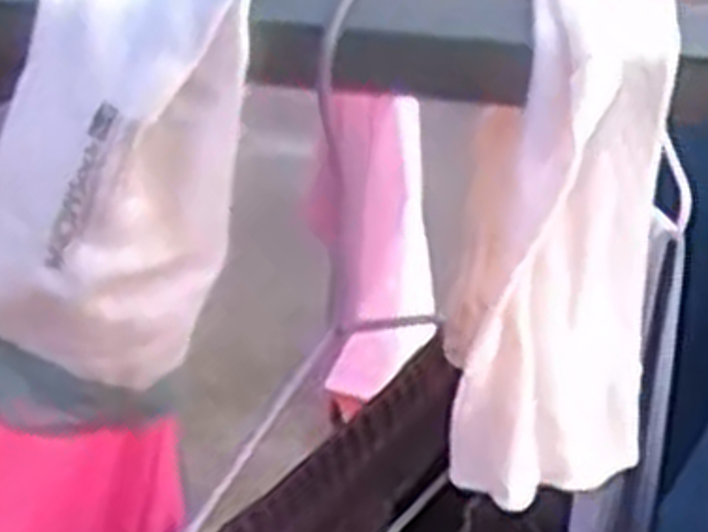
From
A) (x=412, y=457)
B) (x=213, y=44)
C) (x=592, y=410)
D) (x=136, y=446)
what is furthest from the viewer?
(x=136, y=446)

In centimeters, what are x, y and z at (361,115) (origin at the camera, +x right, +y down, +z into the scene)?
(0.2, -4.5, 44.2)

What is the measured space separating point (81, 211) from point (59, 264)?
2.0cm

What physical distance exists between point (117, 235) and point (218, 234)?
0.106 ft

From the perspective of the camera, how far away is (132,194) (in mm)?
410

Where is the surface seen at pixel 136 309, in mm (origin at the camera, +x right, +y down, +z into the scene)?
(-64, 13, 426)

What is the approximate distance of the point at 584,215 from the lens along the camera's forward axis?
41.6cm

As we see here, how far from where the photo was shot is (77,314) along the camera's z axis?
42.1cm

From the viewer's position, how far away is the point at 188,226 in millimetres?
420

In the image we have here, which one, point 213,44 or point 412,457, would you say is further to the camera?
point 412,457

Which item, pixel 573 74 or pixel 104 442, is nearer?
pixel 573 74

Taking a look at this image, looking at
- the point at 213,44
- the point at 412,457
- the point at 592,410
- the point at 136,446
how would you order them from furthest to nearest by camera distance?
the point at 136,446
the point at 412,457
the point at 592,410
the point at 213,44

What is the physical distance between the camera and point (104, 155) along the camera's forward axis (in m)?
0.40

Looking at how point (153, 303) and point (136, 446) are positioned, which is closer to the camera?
point (153, 303)

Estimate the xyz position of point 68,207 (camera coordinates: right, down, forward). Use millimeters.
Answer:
(-81, -17, 407)

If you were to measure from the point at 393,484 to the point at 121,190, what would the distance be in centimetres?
19.0

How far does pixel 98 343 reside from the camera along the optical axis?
42.8cm

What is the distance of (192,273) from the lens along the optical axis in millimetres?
432

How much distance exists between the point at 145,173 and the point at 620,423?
0.539 ft

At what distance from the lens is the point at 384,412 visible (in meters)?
0.53

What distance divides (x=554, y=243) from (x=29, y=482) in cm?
21.6

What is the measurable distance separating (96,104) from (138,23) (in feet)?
0.09

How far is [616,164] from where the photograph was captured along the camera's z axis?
415mm
